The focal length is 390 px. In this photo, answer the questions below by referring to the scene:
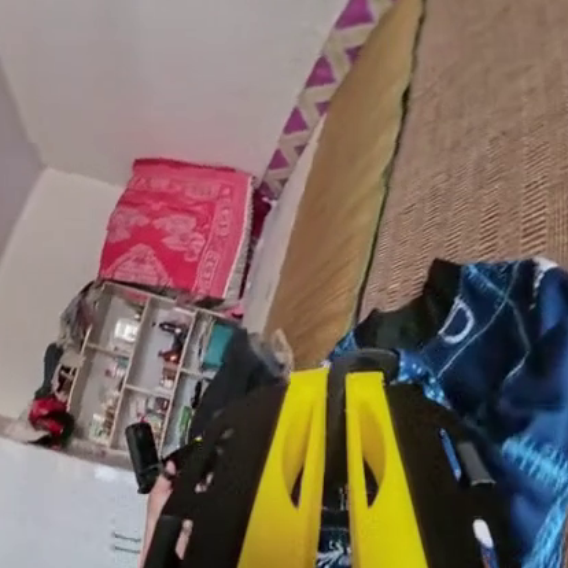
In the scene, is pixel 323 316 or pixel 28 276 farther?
pixel 28 276

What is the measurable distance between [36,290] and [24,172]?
122.8cm

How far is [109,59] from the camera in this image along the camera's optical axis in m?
2.522

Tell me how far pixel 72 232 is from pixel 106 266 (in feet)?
3.009

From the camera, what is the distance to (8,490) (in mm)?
2326

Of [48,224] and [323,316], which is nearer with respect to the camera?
[323,316]

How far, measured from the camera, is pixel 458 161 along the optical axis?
642mm

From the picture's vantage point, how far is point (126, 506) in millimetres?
2552

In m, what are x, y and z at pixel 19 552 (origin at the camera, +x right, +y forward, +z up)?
(-2.203, 2.202, -1.911)

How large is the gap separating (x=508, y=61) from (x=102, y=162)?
3937 millimetres

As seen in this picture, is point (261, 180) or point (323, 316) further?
point (261, 180)

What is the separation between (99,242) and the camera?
379.1cm

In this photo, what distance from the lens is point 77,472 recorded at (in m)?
2.530

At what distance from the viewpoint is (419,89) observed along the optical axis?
0.960 meters

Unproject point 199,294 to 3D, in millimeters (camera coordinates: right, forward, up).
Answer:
(-706, 3260, -69)

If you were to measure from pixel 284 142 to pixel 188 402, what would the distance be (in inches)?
92.54

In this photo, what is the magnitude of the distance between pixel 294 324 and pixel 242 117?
81.92 inches

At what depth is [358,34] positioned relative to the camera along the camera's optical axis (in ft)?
6.398

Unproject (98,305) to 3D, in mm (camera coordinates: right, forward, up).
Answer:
(-1685, 3368, -129)

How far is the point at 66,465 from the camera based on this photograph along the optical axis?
99.28 inches

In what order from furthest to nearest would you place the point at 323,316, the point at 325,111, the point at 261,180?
1. the point at 261,180
2. the point at 325,111
3. the point at 323,316

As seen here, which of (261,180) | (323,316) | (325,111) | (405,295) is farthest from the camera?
(261,180)

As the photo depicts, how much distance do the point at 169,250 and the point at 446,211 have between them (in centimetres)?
296.7
